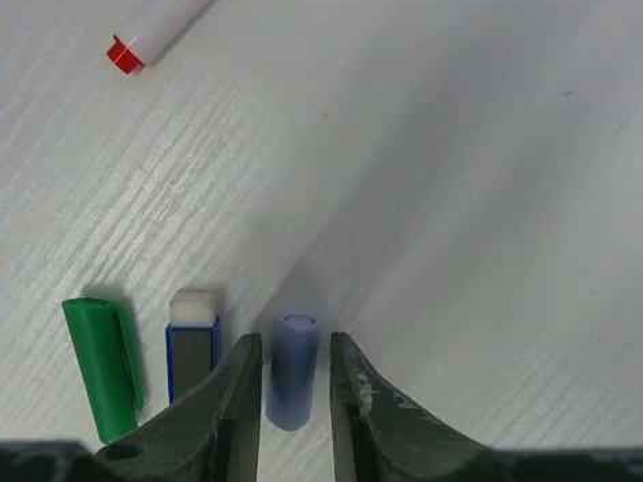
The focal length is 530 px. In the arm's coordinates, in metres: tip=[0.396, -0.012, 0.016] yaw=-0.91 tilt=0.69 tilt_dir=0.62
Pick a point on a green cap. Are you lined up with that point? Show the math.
Green cap: pixel (101, 332)
Going straight down, the gripper lands at: (294, 345)
Error right in the picture ~ -0.051 m
Error up in the picture ~ 0.006 m
Picture right, in the arm's axes = (cos(yaw), sin(yaw)) = (cos(-0.91), sin(-0.91)) = (0.614, -0.790)
Picture up, in the arm's axes = (-sin(yaw), cos(yaw)) = (0.790, 0.614)
Move = error right * picture right + error up * picture up = -0.051 * (0.614, -0.790) + 0.006 * (0.790, 0.614) = (-0.027, 0.044) m
New position = tip + move = (0.396, -0.012) + (-0.027, 0.044) = (0.369, 0.032) m
Distance to move = sqrt((-0.027)**2 + 0.044**2) = 0.052 m
Lined up (within 0.02 m)? 0.052 >= 0.02, so no
